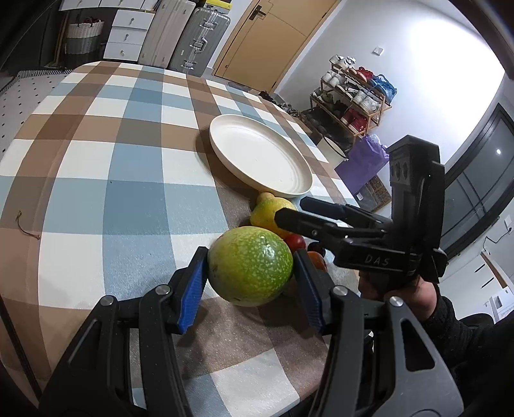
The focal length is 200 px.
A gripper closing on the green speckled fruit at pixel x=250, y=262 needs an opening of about 2 inches.
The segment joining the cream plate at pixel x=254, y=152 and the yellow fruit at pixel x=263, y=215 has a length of 7 inches.
